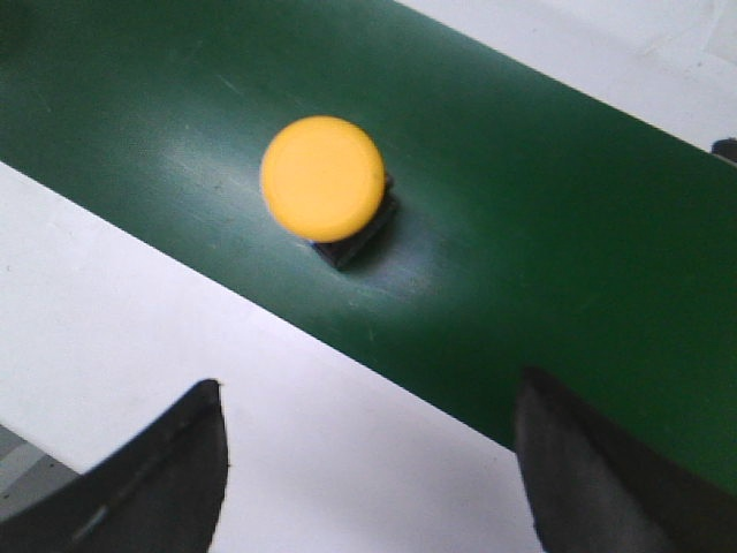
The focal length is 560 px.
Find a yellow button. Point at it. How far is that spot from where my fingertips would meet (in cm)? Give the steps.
Where the fingertips would meet: at (375, 417), depth ≈ 11.7 cm
Yellow button: at (320, 166), depth ≈ 16.4 cm
Ahead = object depth - fingertip depth = 16.4 - 11.7 = 4.7 cm
Right of the fingertips ≈ -1.6 cm
Down from the fingertips ≈ -6.0 cm
Total distance = √(ahead² + right² + down²) = √(4.7² + (-1.6)² + (-6.0)²) = 7.8 cm
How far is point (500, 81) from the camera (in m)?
0.24
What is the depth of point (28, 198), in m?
0.31
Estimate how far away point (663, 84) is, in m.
0.31
